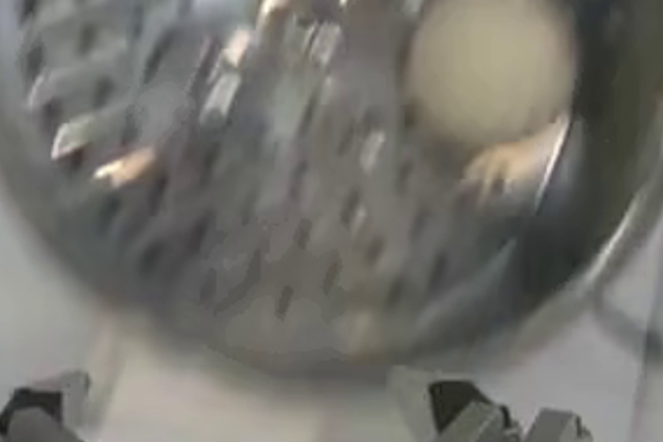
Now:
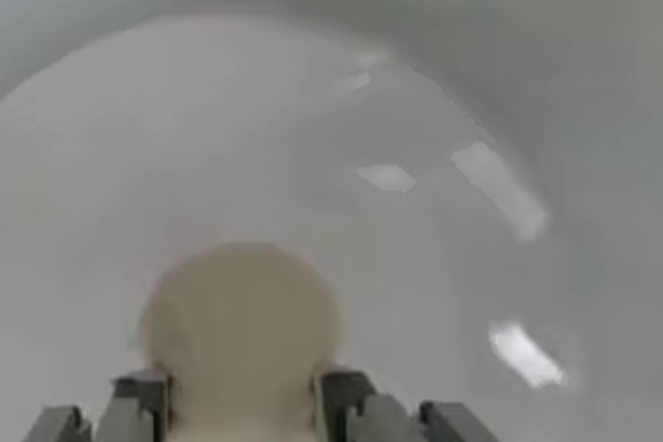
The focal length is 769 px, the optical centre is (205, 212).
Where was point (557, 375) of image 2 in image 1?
out of view
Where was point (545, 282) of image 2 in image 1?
out of view
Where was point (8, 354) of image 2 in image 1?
out of view
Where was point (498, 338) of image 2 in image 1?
out of view
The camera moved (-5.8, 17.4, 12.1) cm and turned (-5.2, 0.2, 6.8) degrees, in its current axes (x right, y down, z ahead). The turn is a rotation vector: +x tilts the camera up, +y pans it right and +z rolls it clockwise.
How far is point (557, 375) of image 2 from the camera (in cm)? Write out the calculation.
Match in image 1: out of view, so can't triangulate
Estimated depth: about 37.4 cm
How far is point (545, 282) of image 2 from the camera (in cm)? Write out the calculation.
Match in image 1: out of view, so can't triangulate
Estimated depth: about 36.9 cm
